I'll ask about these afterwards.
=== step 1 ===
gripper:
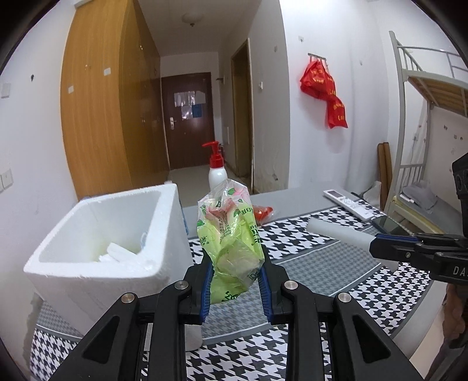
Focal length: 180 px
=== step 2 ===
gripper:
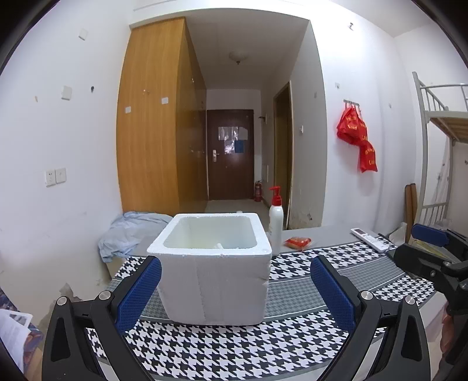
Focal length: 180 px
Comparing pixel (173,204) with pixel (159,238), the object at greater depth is pixel (173,204).
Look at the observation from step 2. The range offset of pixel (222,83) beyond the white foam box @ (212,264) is 3.0 m.
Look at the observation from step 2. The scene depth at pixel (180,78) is 1.3 m.
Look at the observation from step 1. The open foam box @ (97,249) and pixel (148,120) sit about 2.2 m from each other.
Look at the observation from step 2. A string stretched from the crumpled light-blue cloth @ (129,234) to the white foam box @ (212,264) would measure 1.2 m.
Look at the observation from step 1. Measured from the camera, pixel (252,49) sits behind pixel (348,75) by 0.3 m.
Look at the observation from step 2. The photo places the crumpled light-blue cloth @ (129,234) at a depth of 1.2 m.
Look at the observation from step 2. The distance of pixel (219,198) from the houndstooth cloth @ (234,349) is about 3.9 m.
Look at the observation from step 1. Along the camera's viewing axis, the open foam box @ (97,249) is 0.2 m out.
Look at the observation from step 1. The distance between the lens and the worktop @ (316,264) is 0.3 m.
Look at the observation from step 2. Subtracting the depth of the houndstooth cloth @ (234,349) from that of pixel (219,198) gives 3.9 m.
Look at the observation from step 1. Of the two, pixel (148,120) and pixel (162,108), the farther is pixel (162,108).
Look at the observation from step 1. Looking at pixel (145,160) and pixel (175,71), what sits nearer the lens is pixel (145,160).
